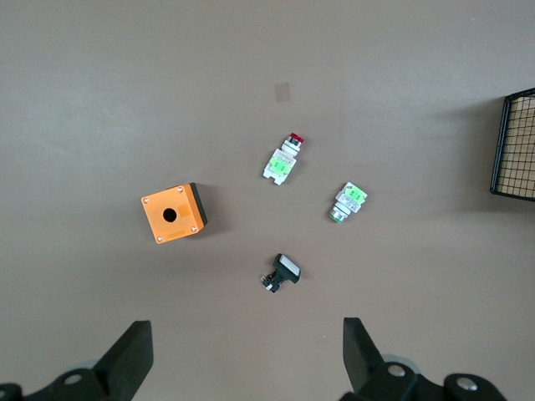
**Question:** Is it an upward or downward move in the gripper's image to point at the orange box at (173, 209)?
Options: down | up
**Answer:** up

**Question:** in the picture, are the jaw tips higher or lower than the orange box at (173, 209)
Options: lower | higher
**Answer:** lower

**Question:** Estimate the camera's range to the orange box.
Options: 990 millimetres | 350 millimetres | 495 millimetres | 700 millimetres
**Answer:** 495 millimetres

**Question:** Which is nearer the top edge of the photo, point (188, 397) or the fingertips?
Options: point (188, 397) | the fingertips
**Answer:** the fingertips

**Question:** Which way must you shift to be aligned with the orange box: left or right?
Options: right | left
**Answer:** left

